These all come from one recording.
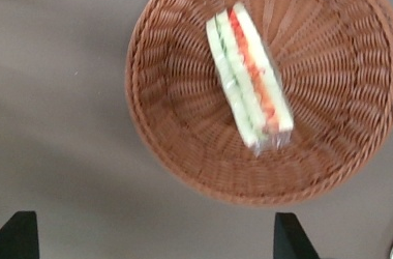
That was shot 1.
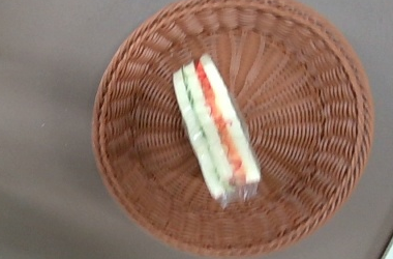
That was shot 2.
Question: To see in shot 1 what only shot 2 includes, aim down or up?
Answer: up

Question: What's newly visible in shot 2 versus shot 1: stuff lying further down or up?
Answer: up

